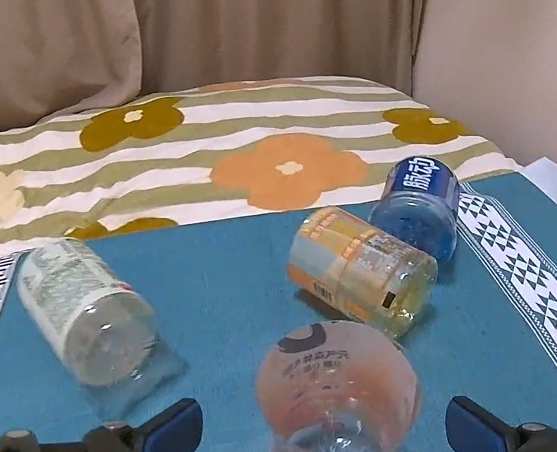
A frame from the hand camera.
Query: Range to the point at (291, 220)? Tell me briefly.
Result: The distance from the camera to the point at (291, 220) is 0.389 m.
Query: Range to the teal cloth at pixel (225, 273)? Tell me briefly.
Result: The distance from the camera to the teal cloth at pixel (225, 273) is 0.331 m.
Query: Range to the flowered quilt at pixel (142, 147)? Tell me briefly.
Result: The distance from the camera to the flowered quilt at pixel (142, 147) is 0.946 m.
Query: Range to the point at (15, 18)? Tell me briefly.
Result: The distance from the camera to the point at (15, 18) is 1.064 m.
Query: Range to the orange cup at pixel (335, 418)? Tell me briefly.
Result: The distance from the camera to the orange cup at pixel (335, 418) is 0.136 m.
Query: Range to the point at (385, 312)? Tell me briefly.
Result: The distance from the camera to the point at (385, 312) is 0.240 m.
